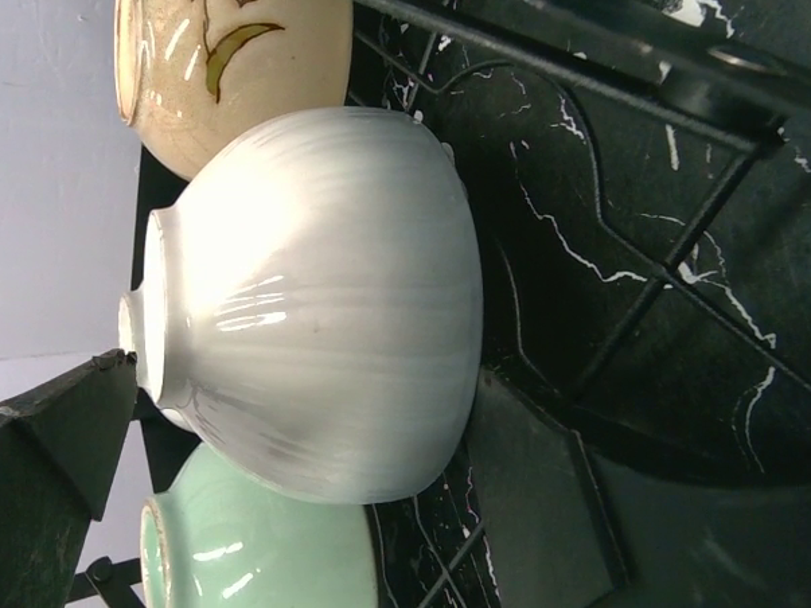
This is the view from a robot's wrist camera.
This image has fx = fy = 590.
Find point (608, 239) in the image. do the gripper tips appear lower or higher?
lower
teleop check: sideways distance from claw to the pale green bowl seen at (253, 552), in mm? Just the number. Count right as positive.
-15
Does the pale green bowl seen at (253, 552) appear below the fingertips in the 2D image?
yes
